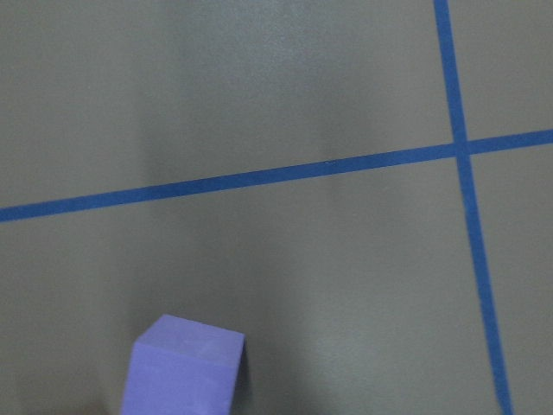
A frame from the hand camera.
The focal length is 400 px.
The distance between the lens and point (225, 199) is 291 mm.
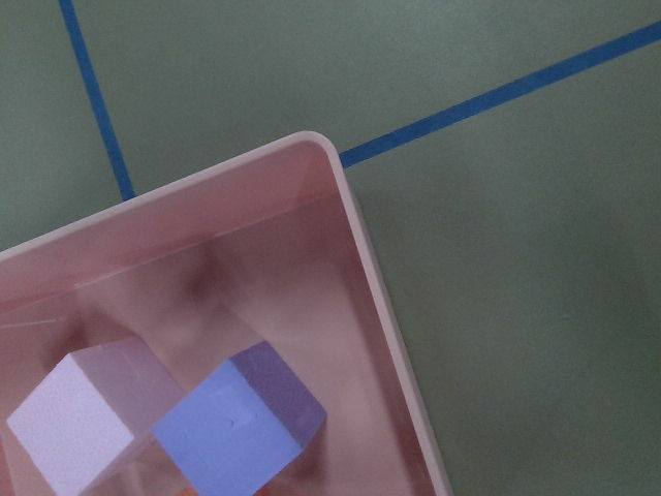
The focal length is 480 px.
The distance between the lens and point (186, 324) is 325 mm.
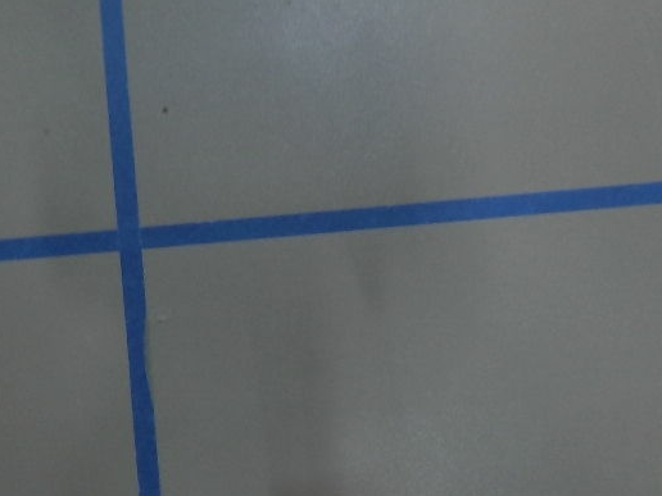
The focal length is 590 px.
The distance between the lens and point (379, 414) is 267 mm.
